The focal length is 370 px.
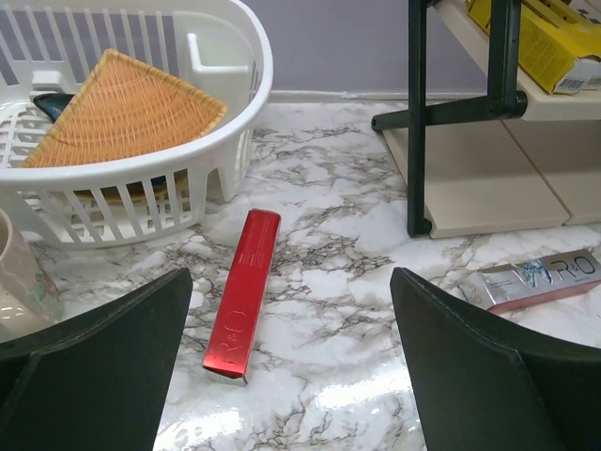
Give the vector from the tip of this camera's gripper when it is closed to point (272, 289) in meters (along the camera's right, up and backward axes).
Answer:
(-0.029, -0.052, -0.289)

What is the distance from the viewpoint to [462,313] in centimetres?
9.5

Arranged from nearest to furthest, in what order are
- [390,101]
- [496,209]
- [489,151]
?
1. [496,209]
2. [489,151]
3. [390,101]

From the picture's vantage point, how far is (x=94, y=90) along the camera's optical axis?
0.481 meters

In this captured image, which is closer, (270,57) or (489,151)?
(270,57)

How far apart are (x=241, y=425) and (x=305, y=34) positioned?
55.8cm

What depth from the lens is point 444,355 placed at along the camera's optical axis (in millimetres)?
94

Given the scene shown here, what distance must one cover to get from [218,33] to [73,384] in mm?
547

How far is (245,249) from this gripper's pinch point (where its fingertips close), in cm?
26.4

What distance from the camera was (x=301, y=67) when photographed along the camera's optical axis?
63.4 centimetres

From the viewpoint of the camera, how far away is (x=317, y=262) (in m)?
0.468

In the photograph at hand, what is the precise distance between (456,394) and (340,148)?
0.535m

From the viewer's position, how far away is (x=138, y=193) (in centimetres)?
38.6

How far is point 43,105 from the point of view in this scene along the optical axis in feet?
1.522

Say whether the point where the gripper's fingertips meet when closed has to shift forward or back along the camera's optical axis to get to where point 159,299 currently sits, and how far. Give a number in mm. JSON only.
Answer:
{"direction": "back", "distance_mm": 31}

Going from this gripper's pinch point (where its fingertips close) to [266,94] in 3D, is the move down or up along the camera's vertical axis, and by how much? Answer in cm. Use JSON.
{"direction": "up", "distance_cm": 16.0}

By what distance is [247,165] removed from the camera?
0.515m

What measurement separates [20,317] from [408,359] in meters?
0.283

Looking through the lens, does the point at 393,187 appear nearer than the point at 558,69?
No

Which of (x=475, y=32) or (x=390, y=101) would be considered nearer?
(x=475, y=32)

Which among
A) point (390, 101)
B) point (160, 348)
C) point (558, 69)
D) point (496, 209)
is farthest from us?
point (390, 101)

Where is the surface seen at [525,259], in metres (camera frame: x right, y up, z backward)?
(0.318, -0.043, -0.522)

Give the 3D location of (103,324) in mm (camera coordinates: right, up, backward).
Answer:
(-49, -23, -89)

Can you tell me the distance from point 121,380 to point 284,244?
1.254ft

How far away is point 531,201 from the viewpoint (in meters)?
0.554

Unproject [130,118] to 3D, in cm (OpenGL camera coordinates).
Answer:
(-22.5, 14.6, -47.8)

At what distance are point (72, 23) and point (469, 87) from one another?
68.0 cm
